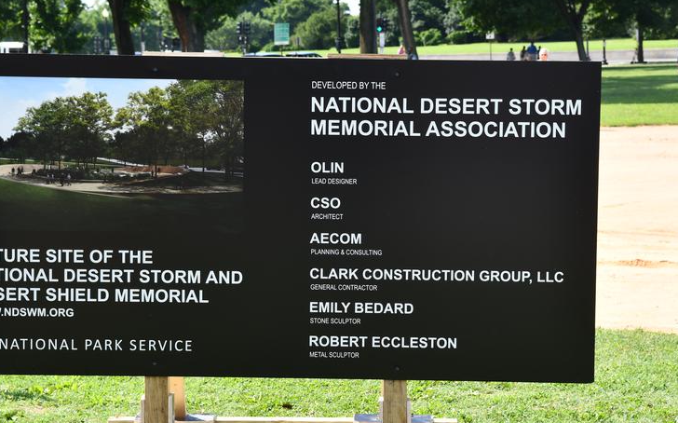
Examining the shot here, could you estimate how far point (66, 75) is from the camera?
14.9 ft

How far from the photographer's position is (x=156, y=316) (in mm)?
4685

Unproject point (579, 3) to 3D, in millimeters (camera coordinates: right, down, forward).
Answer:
(14369, -12424, 68879)

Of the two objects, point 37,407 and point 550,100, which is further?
point 37,407

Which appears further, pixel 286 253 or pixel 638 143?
pixel 638 143

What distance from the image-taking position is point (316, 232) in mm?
4648

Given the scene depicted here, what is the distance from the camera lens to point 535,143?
15.1 ft

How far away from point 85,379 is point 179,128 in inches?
111

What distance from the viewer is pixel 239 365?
15.4ft

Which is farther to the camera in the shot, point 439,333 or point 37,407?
point 37,407

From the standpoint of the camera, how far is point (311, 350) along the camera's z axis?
4.69 meters

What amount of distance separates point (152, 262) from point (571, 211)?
1.70 meters

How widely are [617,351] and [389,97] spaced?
3627 millimetres

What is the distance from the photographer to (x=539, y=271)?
15.2 ft

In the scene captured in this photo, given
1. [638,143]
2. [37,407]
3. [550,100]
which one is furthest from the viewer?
[638,143]

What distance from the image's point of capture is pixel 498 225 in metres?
4.64

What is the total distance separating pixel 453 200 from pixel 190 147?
1073 mm

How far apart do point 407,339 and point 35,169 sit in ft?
5.39

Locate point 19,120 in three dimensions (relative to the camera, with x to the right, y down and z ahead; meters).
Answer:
(-1.27, -0.36, 4.57)

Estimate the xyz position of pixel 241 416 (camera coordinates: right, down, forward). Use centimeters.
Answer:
(-51, 108, 609)

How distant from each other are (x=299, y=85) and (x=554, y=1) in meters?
62.7

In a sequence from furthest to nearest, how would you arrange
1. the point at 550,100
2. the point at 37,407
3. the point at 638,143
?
the point at 638,143
the point at 37,407
the point at 550,100

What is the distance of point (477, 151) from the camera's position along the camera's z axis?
15.1 feet
